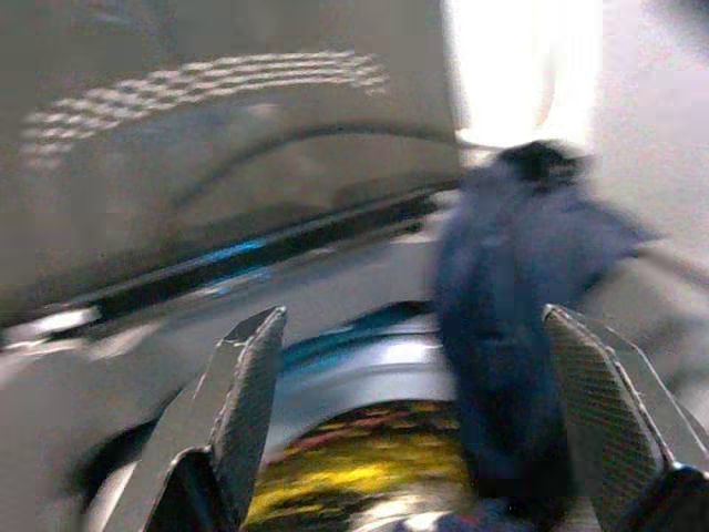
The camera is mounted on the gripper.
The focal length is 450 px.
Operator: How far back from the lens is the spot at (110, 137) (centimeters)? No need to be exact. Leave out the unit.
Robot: 32
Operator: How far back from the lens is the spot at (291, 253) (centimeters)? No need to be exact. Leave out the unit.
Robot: 40
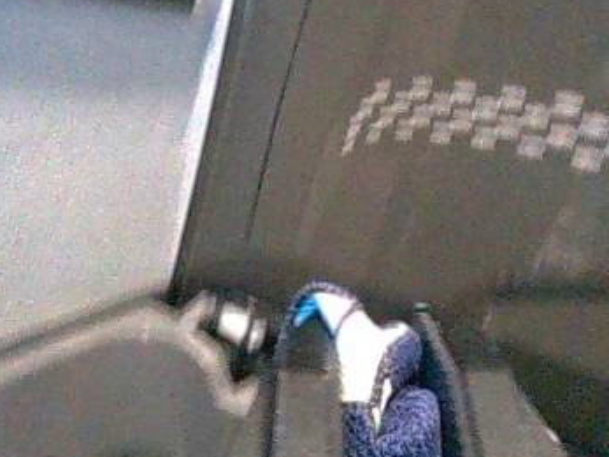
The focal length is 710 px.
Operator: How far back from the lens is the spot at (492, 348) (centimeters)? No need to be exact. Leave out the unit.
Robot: 9
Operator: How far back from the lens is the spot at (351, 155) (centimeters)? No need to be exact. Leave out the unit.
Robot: 34
